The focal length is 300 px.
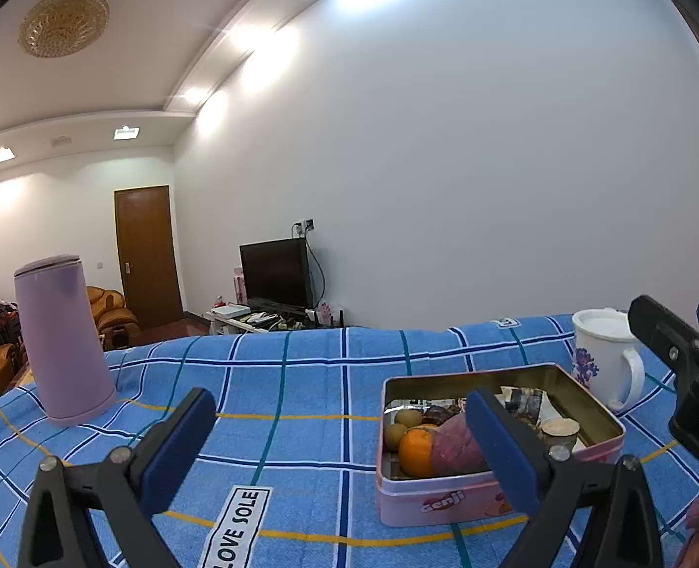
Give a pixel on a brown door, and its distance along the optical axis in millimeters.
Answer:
(147,256), 3642 millimeters

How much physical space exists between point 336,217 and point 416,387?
1.55 metres

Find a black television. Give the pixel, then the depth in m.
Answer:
(276, 273), 2.011 m

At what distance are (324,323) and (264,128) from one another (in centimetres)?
161.3

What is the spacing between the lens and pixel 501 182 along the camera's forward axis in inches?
43.01

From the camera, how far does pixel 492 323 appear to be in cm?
38.7

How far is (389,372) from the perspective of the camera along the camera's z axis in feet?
1.15

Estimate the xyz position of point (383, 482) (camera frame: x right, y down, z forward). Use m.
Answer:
(0.022, 0.121, 0.155)

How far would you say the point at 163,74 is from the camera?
210.8cm

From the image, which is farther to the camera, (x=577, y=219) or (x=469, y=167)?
(x=469, y=167)

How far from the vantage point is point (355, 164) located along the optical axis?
1.59m

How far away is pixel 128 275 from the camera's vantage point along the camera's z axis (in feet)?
11.25

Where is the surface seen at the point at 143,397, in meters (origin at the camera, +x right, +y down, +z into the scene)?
(-0.299, 0.160, 0.336)

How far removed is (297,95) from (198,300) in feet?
9.48

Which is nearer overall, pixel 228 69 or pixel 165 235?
pixel 228 69

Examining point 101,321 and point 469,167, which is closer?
point 469,167

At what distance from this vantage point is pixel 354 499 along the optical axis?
18.6 cm

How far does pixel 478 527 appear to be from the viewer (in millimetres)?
141

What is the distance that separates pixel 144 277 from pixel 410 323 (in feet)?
12.78
